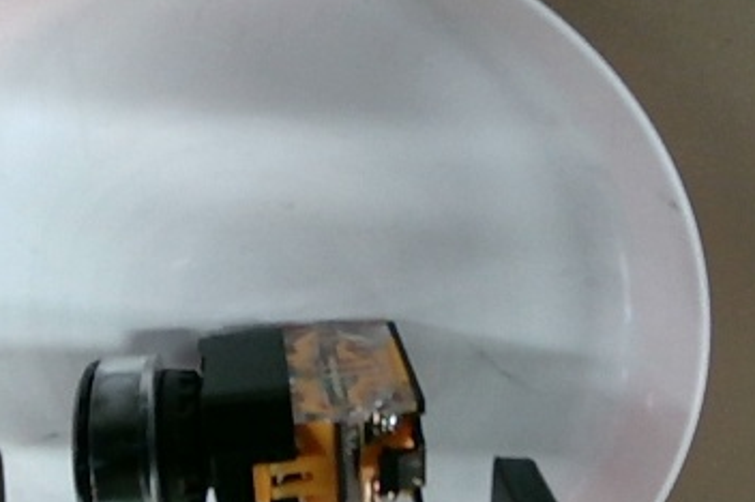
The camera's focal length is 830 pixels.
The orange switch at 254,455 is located 0.5 in from the end effector's fingertips.
